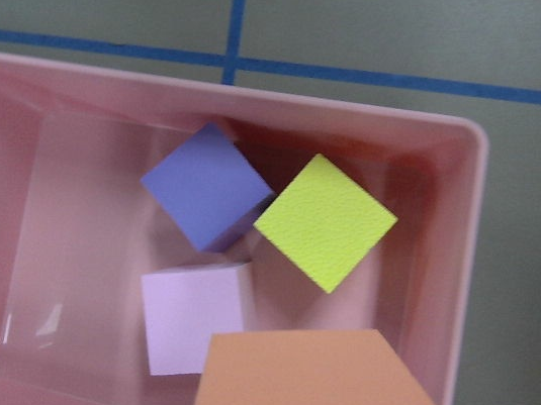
Prompt: I want to know how far point 277,192 is from the camera. Reply in plain English.
Response: That's 346 mm.

Prompt: Point 100,36 — depth? Reply in plain English.
Response: It's roughly 378 mm from the lens.

Prompt: How far away from the viewer does point 455,60 sit? Reply in plain English.
Response: I'd say 340 mm.

Prompt: Estimate depth: point 171,310. Reply in plain English.
Response: Maybe 286 mm.

Prompt: Judge whether point 317,106 lies more than 570 mm away from the camera. (Y/N)
Response: N

Prompt: depth of point 130,2
Reply in plain English.
Response: It's 376 mm away.

Prompt: Point 171,310 is how far from point 455,60? Reply in plain English.
Response: ~264 mm

